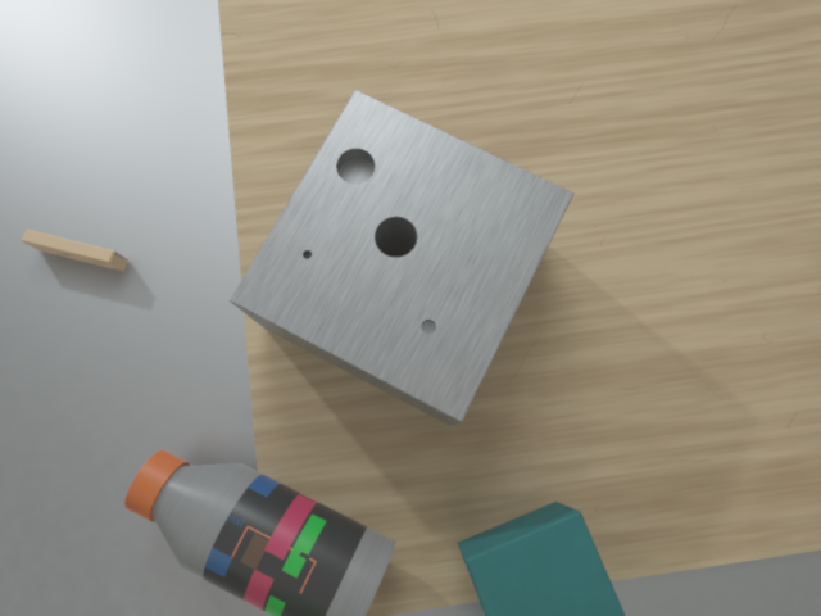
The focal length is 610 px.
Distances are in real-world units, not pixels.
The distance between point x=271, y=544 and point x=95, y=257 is 179 millimetres.
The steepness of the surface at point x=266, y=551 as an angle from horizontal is 5°.
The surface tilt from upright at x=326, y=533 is 44°.
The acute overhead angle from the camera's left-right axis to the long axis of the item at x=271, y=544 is 26°.
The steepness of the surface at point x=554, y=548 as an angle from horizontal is 0°.
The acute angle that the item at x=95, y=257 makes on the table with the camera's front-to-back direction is 76°.
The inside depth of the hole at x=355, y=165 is 9 millimetres.
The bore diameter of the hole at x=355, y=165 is 18 millimetres.
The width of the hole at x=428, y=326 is 6 millimetres.
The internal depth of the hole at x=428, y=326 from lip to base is 3 millimetres.
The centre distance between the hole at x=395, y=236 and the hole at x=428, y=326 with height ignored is 43 millimetres.
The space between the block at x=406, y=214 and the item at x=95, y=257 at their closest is 86 millimetres.
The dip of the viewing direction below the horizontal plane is 78°.
